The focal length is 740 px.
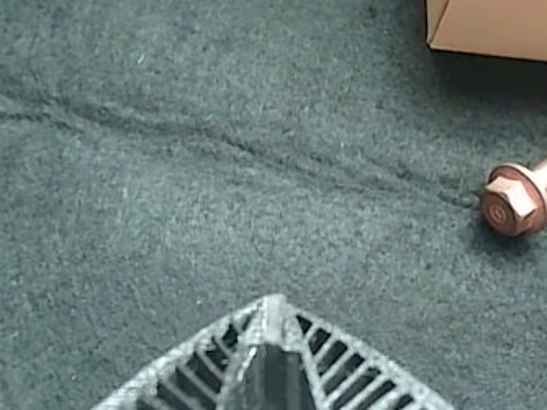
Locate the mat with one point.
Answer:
[82,77]

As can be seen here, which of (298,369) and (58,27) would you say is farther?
(58,27)

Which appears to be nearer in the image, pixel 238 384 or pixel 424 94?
pixel 238 384

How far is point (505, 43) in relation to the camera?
23.2 centimetres

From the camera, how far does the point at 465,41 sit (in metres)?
0.23

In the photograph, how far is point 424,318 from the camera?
0.20 m

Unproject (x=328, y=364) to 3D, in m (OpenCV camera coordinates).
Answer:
(0.009, 0.026, 0.121)

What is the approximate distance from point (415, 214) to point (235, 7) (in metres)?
0.09

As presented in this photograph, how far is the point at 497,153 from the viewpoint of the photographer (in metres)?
0.22

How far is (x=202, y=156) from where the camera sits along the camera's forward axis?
21.3 cm

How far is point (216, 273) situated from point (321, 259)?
0.093 feet

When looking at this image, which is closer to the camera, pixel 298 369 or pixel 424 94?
pixel 298 369

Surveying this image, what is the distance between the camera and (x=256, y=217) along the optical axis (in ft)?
0.68

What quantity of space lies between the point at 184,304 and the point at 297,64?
0.276ft

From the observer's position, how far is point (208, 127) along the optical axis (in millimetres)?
218

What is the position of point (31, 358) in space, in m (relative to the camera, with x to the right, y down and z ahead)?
(-0.057, 0.037, 0.185)

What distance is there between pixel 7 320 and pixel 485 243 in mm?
128

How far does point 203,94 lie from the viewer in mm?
223
